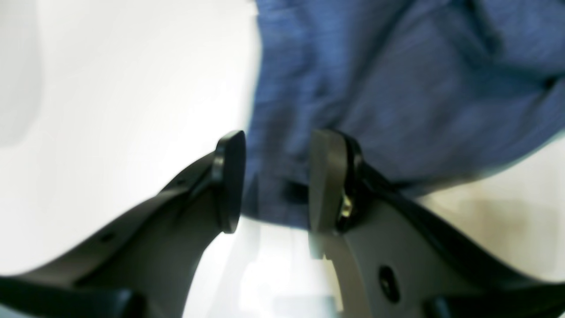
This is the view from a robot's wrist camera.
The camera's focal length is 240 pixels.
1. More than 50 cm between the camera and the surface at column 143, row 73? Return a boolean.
false
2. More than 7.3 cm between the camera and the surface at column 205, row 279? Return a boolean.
true
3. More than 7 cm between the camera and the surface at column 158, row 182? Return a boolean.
true
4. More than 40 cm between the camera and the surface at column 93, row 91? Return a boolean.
false
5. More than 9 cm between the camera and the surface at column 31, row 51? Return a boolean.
true
